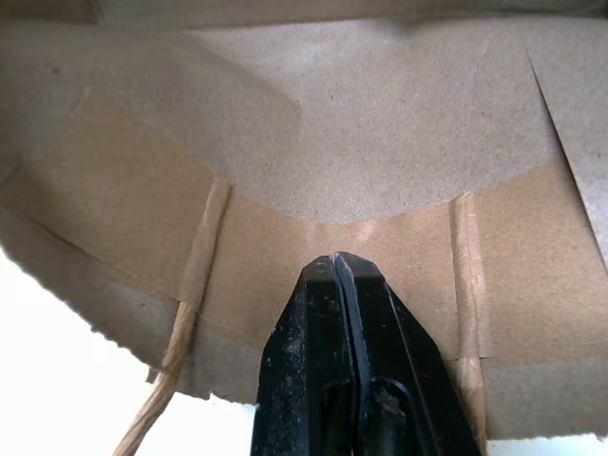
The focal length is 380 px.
How far is the spot at column 63, row 88 to the inner paper seen at column 380, row 142?
A: 62 mm B: 100 mm
=> B
Is the spot at column 300, row 349 at a shallower depth than the spot at column 536, row 124?
A: Yes B: No
=> A
How far away does the inner paper seen at column 380, row 142 sit from the point where this was shot?
A: 123 mm B: 59 mm C: 257 mm
=> A
Depth reading at the spot at column 431, row 376?
A: 94 mm B: 62 mm
=> B
how far between the spot at column 178, row 85 and the spot at column 536, row 124
A: 116 mm B: 59 mm
=> A
What's the camera depth reading for the spot at column 108, row 195?
A: 184 mm B: 99 mm C: 29 mm D: 53 mm
=> B
Where along the depth axis is the spot at column 298, row 260, counting from the camera?
A: 110 mm B: 219 mm
=> A
Give me the range from the camera to the spot at column 178, row 85.
A: 133 mm B: 42 mm C: 235 mm D: 75 mm
=> A
